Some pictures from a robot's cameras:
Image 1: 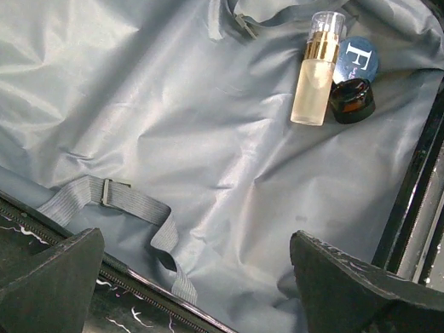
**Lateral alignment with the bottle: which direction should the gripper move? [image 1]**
Right

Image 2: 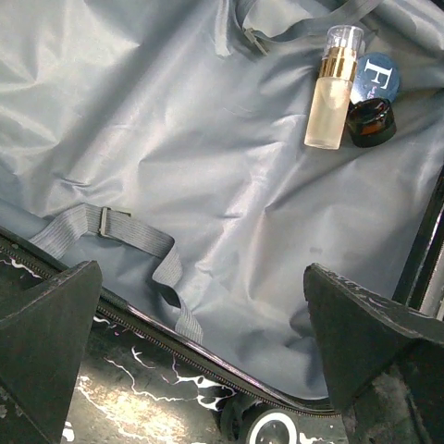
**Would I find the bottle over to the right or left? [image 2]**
Right

